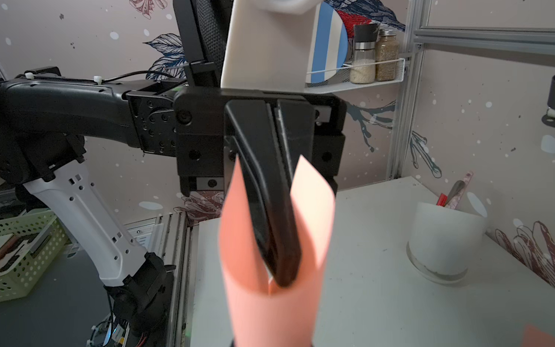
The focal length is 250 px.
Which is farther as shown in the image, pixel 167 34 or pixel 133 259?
pixel 167 34

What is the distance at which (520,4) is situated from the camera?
478mm

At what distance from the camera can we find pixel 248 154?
0.10 meters

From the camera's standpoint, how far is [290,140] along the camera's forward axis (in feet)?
0.37

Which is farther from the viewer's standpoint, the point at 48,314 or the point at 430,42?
the point at 430,42

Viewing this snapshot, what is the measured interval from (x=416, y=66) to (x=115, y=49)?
79.9 cm

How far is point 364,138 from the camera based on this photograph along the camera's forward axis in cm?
83.5

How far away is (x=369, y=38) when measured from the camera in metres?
0.60

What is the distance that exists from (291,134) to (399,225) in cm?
66.2

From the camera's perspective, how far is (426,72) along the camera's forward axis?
2.353 feet

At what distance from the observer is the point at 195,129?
135 mm

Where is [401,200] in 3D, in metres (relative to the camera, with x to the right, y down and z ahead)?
(0.366, 0.072, 0.757)

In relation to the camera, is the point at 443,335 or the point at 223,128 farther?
the point at 443,335

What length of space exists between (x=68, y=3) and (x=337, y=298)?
803 millimetres

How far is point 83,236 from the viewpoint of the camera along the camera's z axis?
37.6cm

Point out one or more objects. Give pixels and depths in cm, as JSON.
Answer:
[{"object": "white cup", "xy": [445, 240], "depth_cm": 48.5}]

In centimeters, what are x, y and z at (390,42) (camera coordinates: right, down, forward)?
(27.8, -30.2, 60.9)

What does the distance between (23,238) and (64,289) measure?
0.834ft
